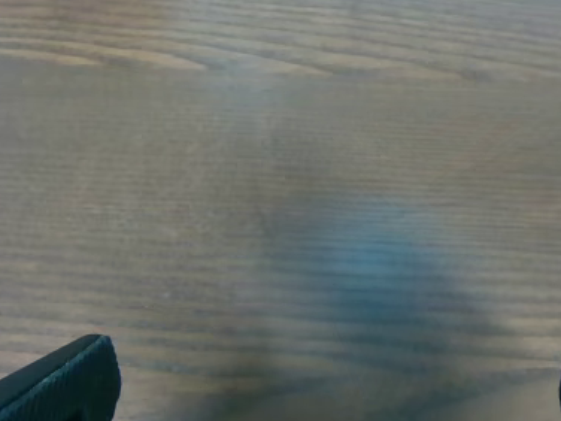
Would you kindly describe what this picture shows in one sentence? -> The picture shows a brown wood-grain surface with a soft bluish reflection and shadow on it, and a dark gripper finger at the lower left edge.
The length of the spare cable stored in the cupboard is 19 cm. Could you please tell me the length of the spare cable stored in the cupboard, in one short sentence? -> The spare cable is 19 cm long.
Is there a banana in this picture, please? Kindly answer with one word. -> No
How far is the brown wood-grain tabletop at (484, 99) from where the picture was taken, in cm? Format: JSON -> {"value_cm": 28.7}
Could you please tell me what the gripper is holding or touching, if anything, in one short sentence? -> The gripper does not appear to be holding anything.
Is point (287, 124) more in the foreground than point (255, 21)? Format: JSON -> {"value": true}
